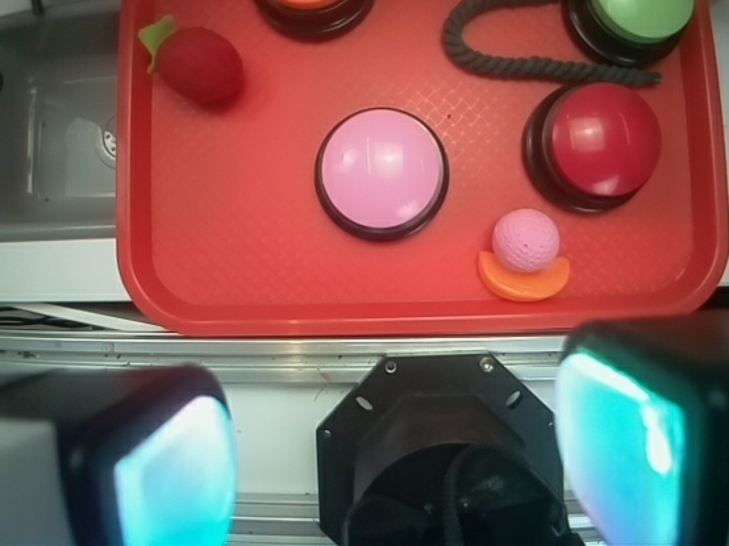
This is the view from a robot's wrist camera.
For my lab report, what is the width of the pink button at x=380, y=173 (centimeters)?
Best guess: 7.7 cm.
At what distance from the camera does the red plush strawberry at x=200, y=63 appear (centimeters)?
Somewhere near 26.0 cm.
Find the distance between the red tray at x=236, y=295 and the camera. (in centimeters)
Maybe 28.3 cm.
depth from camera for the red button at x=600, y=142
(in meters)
Depth: 0.254 m.
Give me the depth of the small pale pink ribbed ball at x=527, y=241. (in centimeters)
It's 25.3 cm away.
